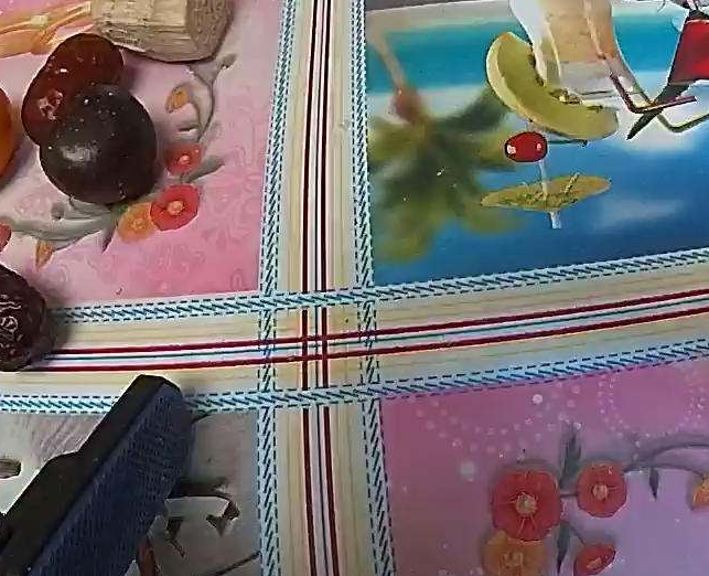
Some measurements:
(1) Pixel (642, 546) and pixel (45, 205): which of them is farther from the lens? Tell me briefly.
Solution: Pixel (45, 205) is the more distant one.
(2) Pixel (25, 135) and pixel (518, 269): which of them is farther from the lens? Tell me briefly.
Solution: Pixel (25, 135) is the more distant one.
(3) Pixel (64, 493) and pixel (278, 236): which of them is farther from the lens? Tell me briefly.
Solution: Pixel (278, 236) is the more distant one.
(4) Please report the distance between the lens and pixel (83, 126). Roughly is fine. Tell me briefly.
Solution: Close to 5 inches.
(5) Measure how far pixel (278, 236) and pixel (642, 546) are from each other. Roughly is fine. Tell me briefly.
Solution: My estimate is 4 inches.
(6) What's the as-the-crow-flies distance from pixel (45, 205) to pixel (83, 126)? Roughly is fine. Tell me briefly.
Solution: Estimated: 1 inch.
